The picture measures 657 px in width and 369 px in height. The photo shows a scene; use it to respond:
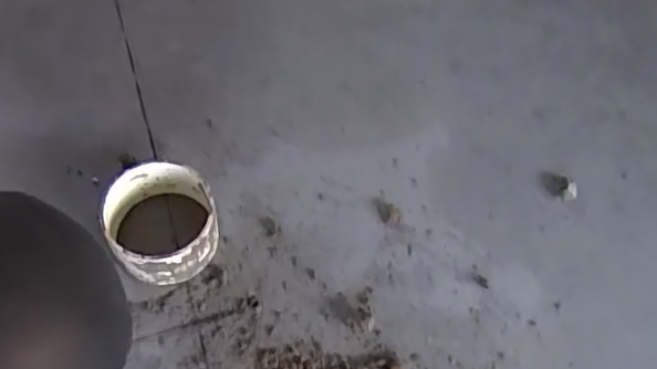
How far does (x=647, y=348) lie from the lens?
0.69 m

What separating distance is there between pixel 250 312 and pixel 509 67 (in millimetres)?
467

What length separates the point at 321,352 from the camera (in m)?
0.66

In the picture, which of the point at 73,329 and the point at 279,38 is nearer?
the point at 73,329

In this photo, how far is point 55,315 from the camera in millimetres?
277

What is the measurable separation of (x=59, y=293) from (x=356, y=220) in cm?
48.0

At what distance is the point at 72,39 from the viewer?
0.91 m

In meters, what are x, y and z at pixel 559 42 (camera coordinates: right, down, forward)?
(0.313, -0.193, 0.891)

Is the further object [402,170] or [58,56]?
[58,56]

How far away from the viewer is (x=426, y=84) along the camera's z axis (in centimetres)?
84.3

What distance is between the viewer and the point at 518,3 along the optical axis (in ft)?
3.01

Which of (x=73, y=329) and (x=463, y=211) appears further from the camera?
(x=463, y=211)

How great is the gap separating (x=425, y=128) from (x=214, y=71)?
0.28m

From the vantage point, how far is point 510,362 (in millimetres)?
677

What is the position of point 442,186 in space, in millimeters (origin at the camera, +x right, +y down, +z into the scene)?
(135, 2, 773)

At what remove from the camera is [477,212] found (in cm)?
76.2

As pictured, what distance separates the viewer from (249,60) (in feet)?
2.75

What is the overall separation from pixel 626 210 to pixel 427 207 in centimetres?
22.5

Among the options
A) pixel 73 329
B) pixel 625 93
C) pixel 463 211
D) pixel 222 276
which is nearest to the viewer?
pixel 73 329

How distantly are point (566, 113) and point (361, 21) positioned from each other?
0.30 m

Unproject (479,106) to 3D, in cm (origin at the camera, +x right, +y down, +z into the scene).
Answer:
(18.9, -9.8, 82.4)

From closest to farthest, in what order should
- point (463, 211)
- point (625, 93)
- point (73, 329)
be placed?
point (73, 329)
point (463, 211)
point (625, 93)

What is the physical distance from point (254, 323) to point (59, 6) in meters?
0.57
